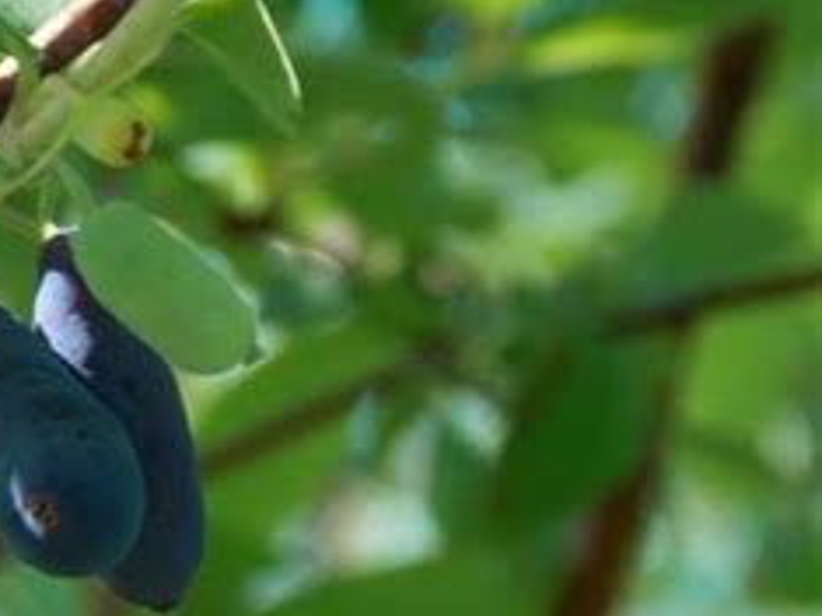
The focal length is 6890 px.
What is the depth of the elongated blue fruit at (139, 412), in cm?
42.1
